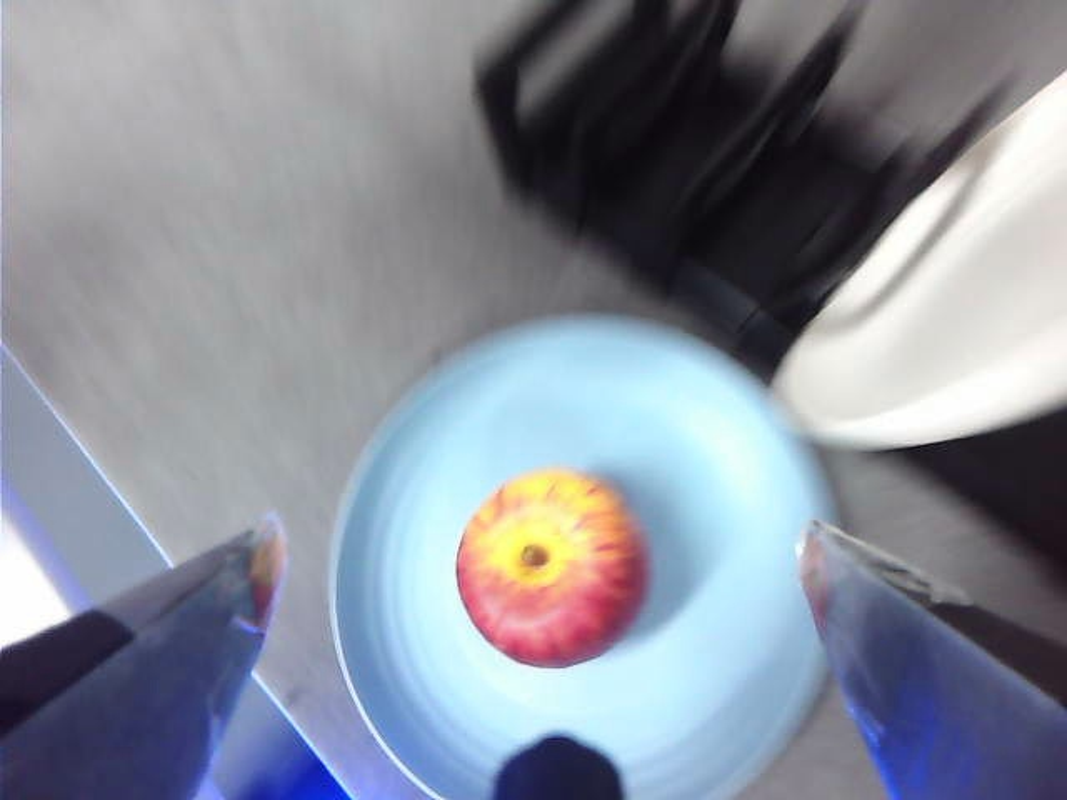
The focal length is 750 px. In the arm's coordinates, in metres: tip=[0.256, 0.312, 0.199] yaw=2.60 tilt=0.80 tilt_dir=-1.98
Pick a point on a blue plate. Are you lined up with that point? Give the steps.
Blue plate: at (706, 690)
Going straight down, the gripper lands at: (589, 628)
Offset right in the image: about 0.040 m
Offset up in the image: about -0.014 m
Image right, in the arm's axes = (cos(yaw), sin(yaw)) = (cos(2.60), sin(2.60)) = (-0.857, 0.516)
Image up, in the arm's axes = (-sin(yaw), cos(yaw)) = (-0.516, -0.857)
Move = offset right * image right + offset up * image up = 0.040 * (-0.857, 0.516) + (-0.014) * (-0.516, -0.857) = (-0.027, 0.033) m
New position = tip + move = (0.256, 0.312) + (-0.027, 0.033) = (0.229, 0.345) m
Length of the move = sqrt((-0.027)^2 + 0.033^2) = 0.043 m
Lined up (within 0.02 m)? 0.043 >= 0.02, so no
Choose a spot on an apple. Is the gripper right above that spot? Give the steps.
Apple: at (551, 562)
Going straight down, the gripper lands at: (589, 628)
Offset right in the image: about -0.012 m
Offset up in the image: about 0.021 m
Image right, in the arm's axes = (cos(yaw), sin(yaw)) = (cos(2.60), sin(2.60)) = (-0.857, 0.516)
Image up, in the arm's axes = (-sin(yaw), cos(yaw)) = (-0.516, -0.857)
Move = offset right * image right + offset up * image up = -0.012 * (-0.857, 0.516) + 0.021 * (-0.516, -0.857) = (-0.001, -0.024) m
New position = tip + move = (0.256, 0.312) + (-0.001, -0.024) = (0.255, 0.288) m
Length of the move = sqrt((-0.001)^2 + (-0.024)^2) = 0.024 m
Lined up (within 0.02 m)? 0.024 >= 0.02, so no
